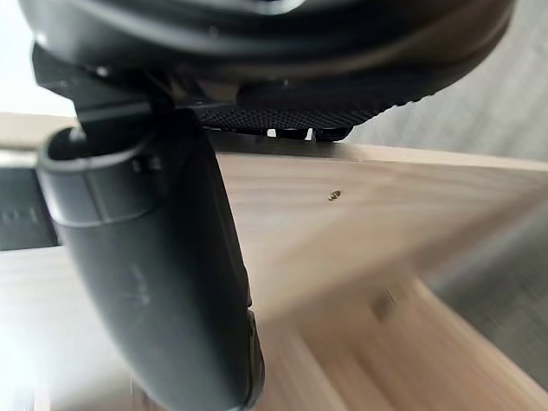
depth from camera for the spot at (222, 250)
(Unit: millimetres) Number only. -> 66
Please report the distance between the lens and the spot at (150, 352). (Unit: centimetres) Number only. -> 6.3
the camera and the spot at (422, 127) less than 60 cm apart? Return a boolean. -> false
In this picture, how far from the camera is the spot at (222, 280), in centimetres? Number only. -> 6.7
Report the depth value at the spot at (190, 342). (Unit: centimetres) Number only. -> 6.5
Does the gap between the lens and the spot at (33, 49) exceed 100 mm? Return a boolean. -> false
